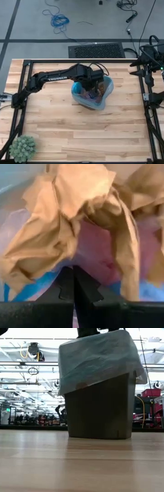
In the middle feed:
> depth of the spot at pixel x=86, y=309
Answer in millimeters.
69 mm
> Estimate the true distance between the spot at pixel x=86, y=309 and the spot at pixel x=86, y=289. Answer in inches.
0.4 in
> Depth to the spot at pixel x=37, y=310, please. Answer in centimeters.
3.3 cm
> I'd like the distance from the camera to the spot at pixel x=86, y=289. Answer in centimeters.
7.0 cm
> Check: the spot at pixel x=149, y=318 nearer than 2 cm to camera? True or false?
false
